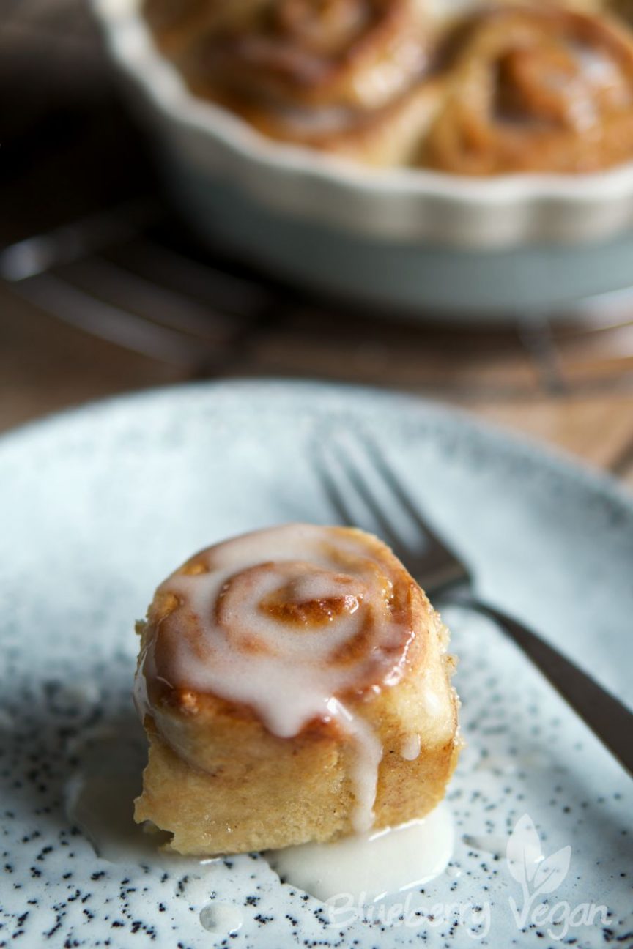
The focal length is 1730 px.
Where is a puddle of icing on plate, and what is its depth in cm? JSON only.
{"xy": [370, 860], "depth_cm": 33.8}
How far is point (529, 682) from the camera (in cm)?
37.8
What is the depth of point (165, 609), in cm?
34.4
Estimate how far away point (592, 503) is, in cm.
41.7
